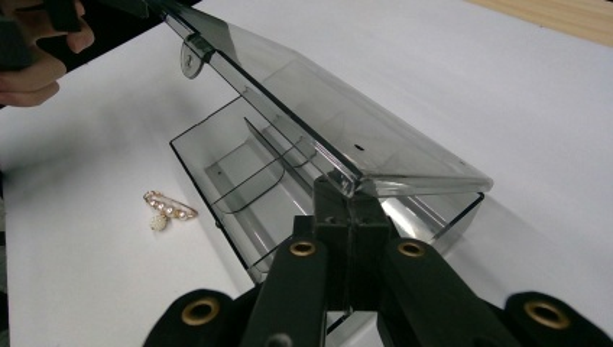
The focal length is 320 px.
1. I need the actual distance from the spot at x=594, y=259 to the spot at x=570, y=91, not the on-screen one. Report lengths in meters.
0.136 m
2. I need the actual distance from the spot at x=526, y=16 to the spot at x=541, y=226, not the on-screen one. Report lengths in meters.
0.261 m
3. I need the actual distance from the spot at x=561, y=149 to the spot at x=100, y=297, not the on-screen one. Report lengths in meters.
0.347 m
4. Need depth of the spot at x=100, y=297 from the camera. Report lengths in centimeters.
23.1 cm
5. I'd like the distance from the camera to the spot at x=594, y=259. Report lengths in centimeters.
17.5 cm
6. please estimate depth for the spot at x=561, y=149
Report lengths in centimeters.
21.6 cm
